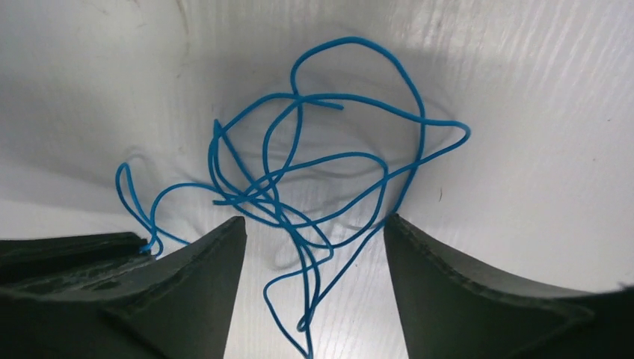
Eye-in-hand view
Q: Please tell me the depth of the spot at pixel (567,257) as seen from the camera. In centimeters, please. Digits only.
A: 15.4
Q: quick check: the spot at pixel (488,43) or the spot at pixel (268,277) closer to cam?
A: spot at pixel (488,43)
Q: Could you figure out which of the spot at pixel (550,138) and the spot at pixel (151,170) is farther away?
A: spot at pixel (151,170)
